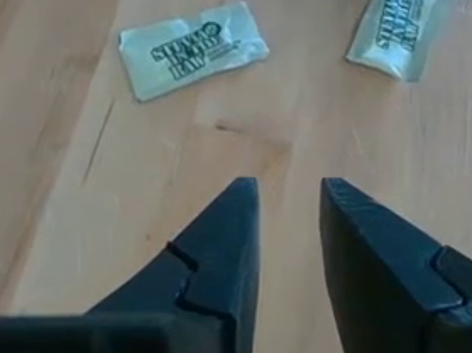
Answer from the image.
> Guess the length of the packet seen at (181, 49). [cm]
6.1 cm
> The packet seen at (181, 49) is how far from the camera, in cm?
24.3 cm
